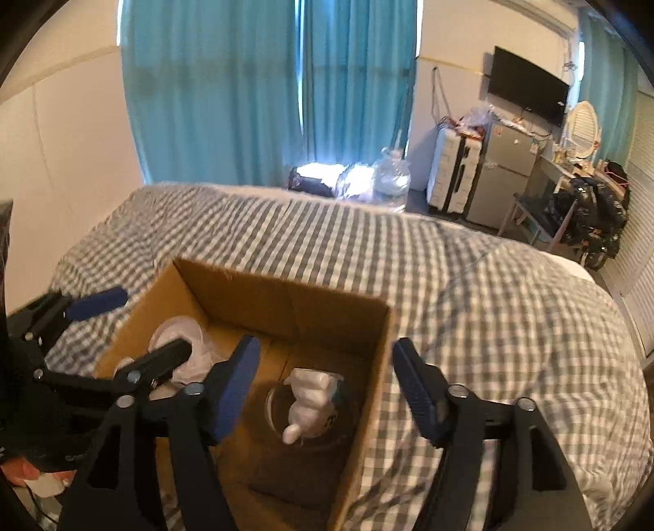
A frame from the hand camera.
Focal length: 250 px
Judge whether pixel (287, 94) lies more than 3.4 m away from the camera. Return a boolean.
False
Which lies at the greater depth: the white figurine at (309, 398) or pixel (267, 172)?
pixel (267, 172)
